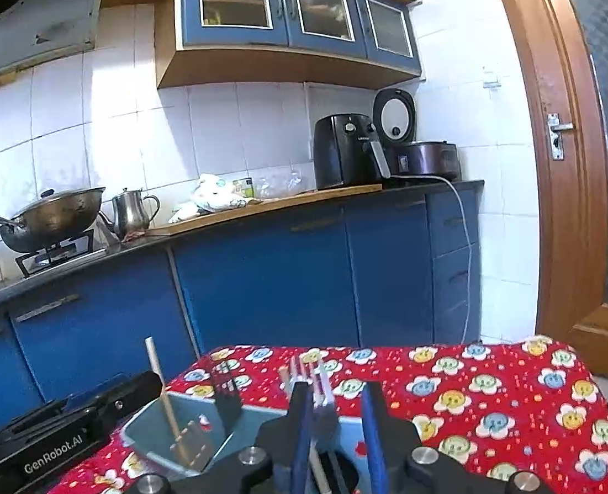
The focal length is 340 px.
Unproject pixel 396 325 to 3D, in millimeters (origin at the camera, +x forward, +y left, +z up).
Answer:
(1083, -309, -261)

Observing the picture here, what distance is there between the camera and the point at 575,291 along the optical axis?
0.999 m

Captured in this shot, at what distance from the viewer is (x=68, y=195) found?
2.161 ft

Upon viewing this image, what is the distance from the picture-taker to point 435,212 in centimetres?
115.9

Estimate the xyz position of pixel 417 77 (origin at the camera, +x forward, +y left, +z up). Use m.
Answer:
(1.421, -0.513, 0.837)

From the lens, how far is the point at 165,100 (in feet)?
3.619

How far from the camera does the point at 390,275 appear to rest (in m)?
1.048

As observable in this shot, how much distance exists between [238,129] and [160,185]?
37.3cm

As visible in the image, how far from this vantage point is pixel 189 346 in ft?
2.288

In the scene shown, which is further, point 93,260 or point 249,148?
point 249,148

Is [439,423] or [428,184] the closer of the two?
[439,423]

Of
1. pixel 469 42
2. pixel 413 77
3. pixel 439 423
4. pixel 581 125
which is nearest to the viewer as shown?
pixel 439 423

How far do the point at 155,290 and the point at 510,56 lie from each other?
4.878 feet

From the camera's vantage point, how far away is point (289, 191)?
1083 millimetres

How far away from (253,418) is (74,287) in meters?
0.550

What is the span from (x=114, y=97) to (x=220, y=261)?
0.810 metres

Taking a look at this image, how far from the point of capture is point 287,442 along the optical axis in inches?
3.11

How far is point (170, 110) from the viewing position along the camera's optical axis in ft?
3.665

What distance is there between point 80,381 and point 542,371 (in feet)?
2.649

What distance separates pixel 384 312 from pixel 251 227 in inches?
20.71

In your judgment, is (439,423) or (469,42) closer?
(439,423)

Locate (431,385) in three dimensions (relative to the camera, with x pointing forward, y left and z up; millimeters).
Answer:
(346, -146, -157)

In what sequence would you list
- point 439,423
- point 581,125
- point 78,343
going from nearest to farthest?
point 439,423 < point 78,343 < point 581,125
